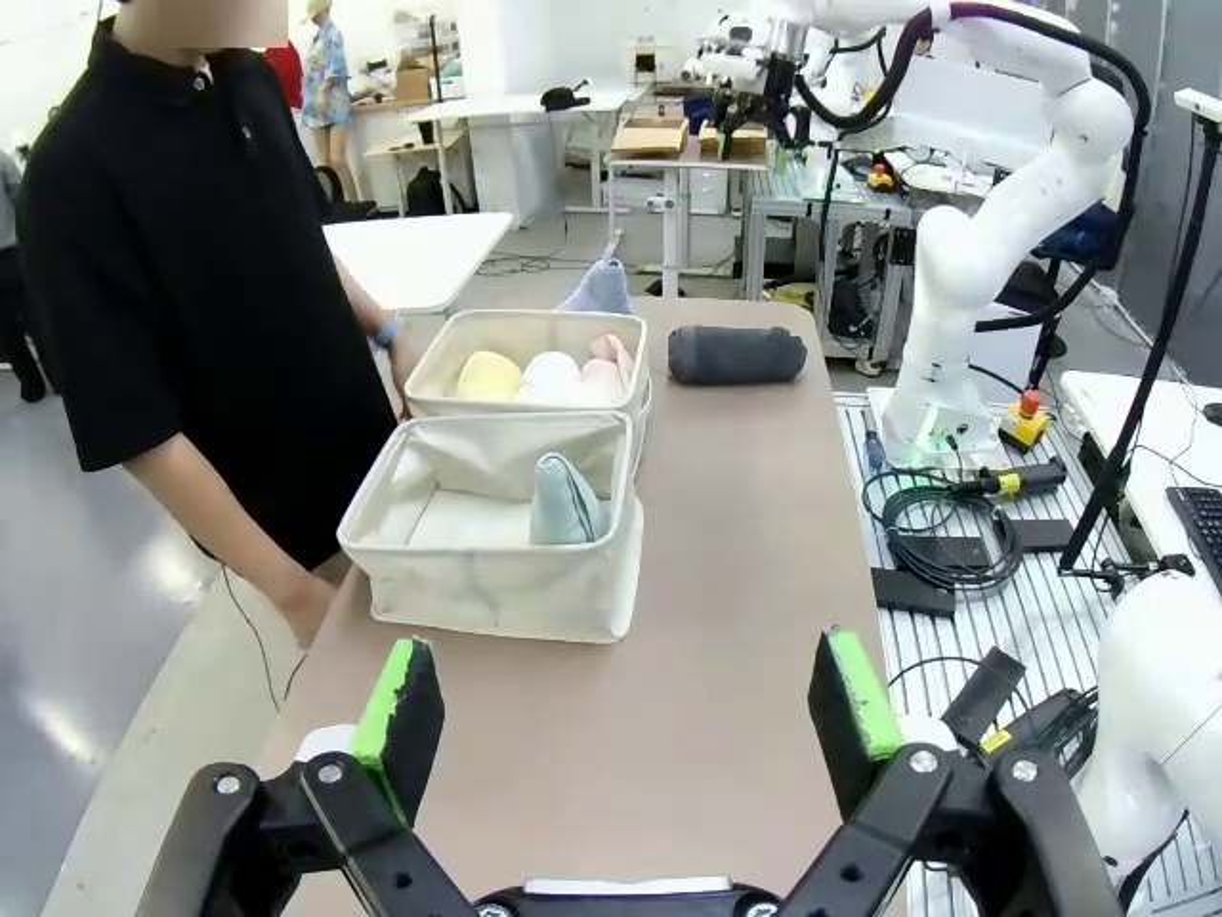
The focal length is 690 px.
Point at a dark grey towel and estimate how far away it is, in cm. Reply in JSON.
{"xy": [707, 354], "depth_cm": 100.4}
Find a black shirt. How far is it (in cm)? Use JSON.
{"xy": [184, 277], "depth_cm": 59.6}
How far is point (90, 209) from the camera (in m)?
0.49
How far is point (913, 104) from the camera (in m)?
2.42
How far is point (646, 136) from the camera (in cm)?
239.7
